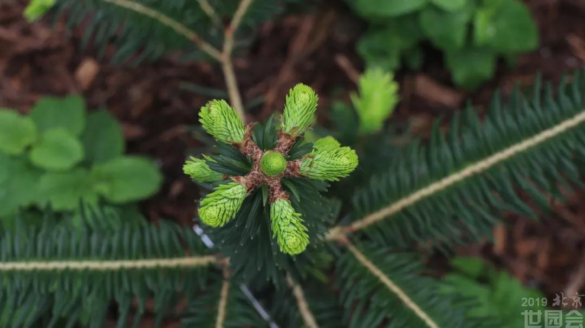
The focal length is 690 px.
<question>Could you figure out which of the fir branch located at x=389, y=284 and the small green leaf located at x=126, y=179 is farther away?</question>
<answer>The small green leaf.</answer>
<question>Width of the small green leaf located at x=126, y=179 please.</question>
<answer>0.029 meters.</answer>
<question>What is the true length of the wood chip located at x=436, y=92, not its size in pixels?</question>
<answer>0.039 meters.</answer>
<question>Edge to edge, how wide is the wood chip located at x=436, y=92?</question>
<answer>0.015 meters.</answer>
